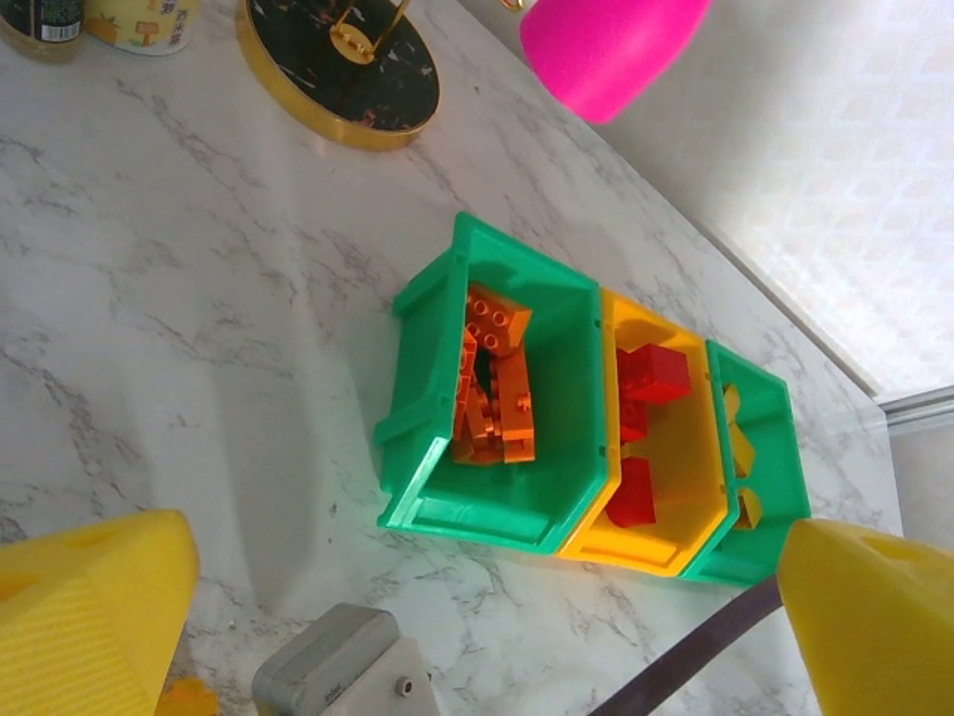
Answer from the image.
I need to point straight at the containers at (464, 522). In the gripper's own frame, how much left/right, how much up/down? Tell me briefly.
The gripper should go 1.0 cm left and 17.0 cm down.

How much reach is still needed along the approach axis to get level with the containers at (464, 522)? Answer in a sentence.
Along the gripper's pointing direction, the containers at (464, 522) lies ahead of the fingertips by 17.0 cm.

